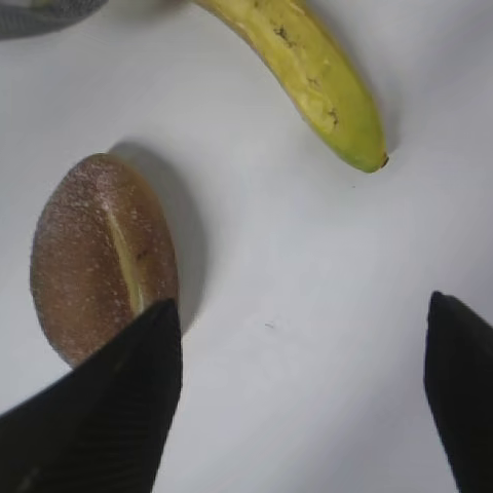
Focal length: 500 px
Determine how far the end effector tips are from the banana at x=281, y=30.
18.0 cm away.
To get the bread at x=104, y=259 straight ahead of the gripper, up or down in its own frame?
The gripper should go down.
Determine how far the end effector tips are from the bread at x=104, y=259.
15.3 cm away.
